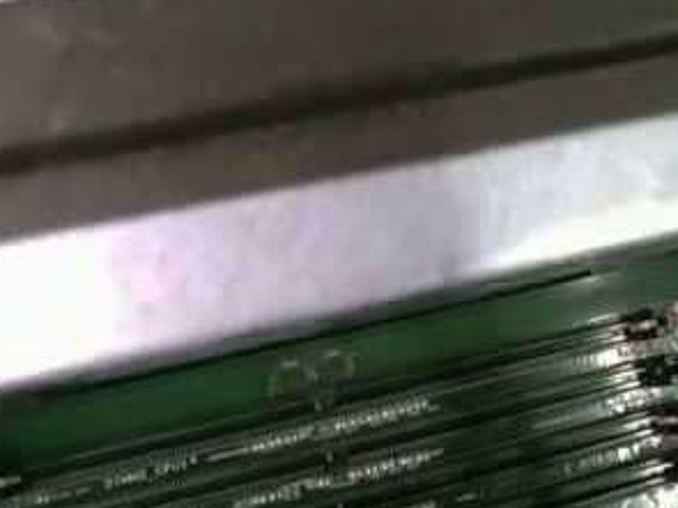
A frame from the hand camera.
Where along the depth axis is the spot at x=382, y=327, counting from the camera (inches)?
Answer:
I'd estimate 7.6 inches.
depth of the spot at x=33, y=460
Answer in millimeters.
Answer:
186 millimeters from the camera.
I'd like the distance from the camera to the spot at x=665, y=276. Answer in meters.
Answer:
About 0.199 meters from the camera.
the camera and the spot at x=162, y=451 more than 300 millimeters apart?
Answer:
no
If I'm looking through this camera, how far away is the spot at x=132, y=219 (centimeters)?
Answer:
About 4.5 centimeters.
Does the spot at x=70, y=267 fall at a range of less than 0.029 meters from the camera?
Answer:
no
